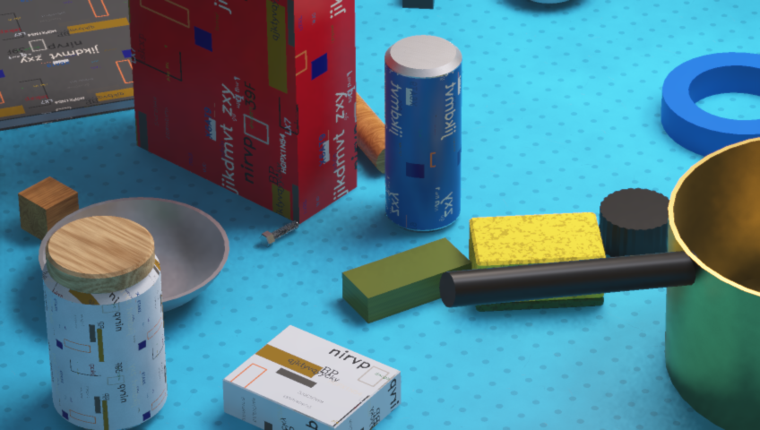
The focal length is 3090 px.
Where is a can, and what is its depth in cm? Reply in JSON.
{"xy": [423, 133], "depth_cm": 210.8}
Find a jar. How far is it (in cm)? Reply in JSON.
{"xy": [105, 323], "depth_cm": 192.0}
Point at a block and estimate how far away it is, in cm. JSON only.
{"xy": [401, 279], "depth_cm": 207.5}
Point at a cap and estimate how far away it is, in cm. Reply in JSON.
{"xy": [634, 222], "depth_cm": 211.8}
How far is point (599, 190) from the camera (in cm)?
220.2
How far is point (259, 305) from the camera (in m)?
2.088
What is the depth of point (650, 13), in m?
2.406
